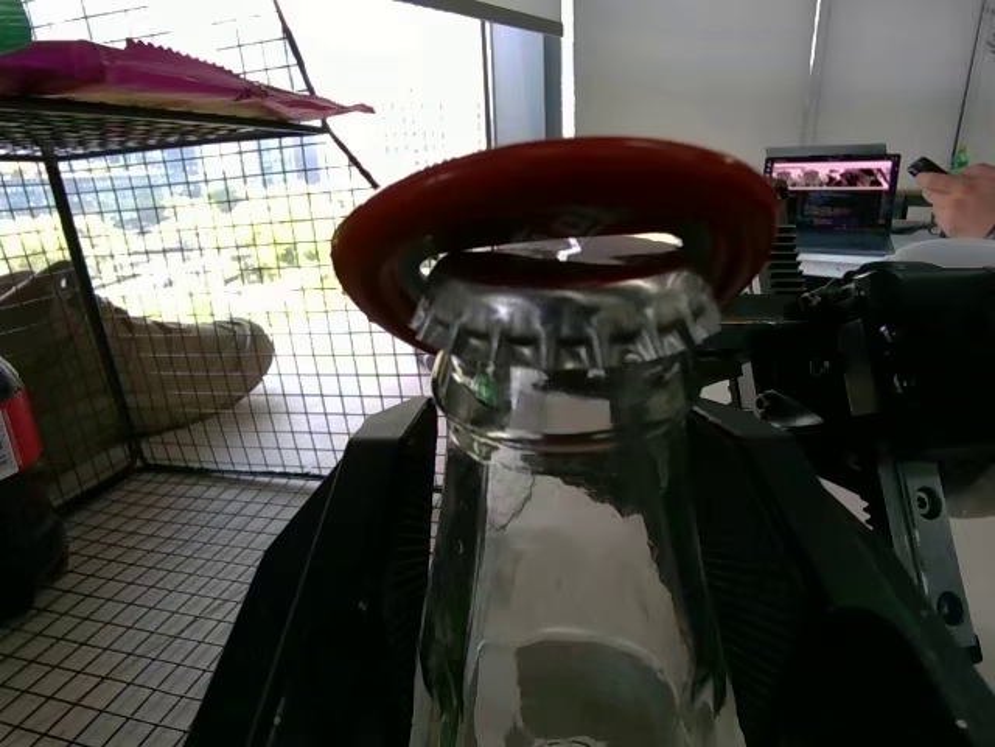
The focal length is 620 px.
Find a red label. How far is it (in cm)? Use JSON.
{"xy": [19, 419], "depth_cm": 26.2}
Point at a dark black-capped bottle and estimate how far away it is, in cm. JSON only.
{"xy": [33, 533], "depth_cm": 26.7}
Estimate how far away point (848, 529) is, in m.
0.064
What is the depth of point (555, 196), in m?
0.061
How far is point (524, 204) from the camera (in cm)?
6.2
